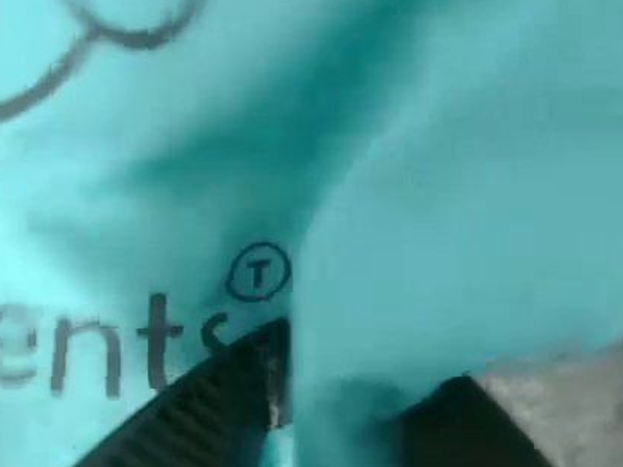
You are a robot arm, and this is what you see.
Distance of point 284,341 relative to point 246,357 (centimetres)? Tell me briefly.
About 0.9 centimeters apart.

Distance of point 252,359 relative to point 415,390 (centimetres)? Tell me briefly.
About 2.9 centimeters apart.

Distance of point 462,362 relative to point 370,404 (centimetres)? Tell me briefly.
About 1.7 centimeters apart.

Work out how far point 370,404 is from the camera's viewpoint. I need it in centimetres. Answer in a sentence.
I'd estimate 11.6 centimeters.

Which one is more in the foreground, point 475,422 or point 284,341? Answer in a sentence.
That's point 475,422.

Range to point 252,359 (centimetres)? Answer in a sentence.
The depth is 11.9 centimeters.

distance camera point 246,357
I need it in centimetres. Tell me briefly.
11.9 centimeters.

